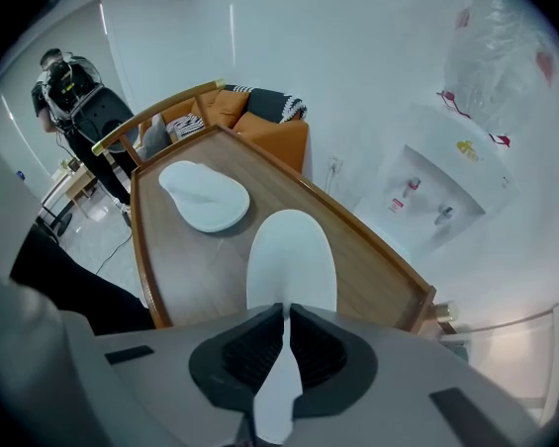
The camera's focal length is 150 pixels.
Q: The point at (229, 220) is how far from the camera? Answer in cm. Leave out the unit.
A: 20.8
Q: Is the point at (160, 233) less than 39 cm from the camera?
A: yes
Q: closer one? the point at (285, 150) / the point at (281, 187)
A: point at (281, 187)
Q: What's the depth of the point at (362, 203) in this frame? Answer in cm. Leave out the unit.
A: 44.8
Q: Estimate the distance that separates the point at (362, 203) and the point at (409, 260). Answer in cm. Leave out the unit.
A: 25.2
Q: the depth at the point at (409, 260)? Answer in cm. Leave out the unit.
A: 38.7
